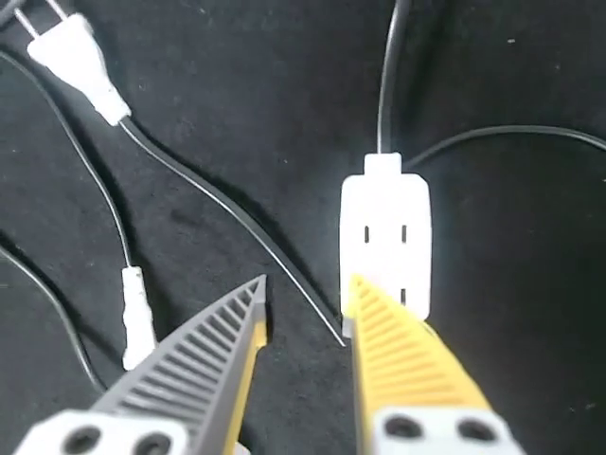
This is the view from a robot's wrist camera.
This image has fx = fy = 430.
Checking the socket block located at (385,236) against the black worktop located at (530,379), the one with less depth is the socket block.
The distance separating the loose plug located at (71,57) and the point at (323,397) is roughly 0.16 metres.
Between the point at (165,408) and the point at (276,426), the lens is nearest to the point at (165,408).
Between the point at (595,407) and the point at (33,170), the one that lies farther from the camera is the point at (33,170).
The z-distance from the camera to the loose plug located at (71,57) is 0.16 metres.
